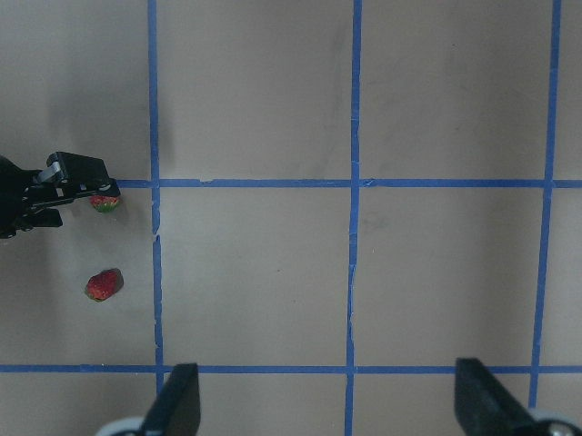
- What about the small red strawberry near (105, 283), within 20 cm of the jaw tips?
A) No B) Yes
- A
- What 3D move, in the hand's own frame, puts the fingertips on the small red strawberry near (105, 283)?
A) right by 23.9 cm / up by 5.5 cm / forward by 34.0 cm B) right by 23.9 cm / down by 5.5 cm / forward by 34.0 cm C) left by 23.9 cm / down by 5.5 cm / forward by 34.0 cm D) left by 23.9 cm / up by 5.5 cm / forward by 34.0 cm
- C
